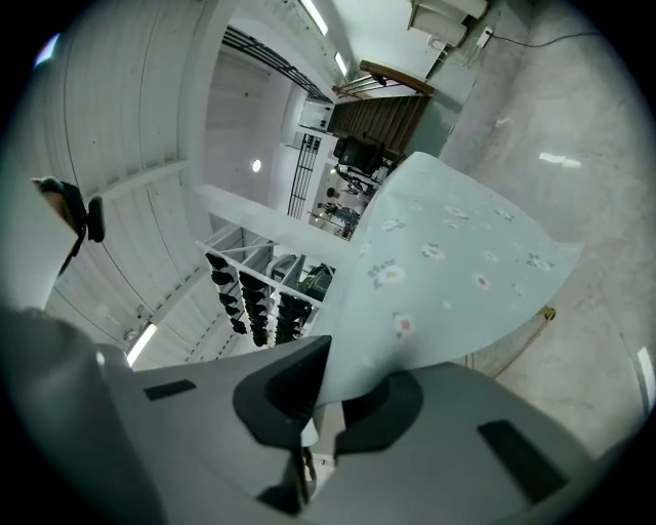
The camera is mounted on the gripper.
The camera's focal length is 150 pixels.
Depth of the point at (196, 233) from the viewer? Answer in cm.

around 194.0 cm

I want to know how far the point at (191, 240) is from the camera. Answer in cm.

around 202.6 cm

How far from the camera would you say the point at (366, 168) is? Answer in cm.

around 228.6 cm

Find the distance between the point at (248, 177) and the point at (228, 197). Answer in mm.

around 6289 mm

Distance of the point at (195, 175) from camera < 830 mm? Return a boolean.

false

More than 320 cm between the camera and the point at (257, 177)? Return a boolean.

true

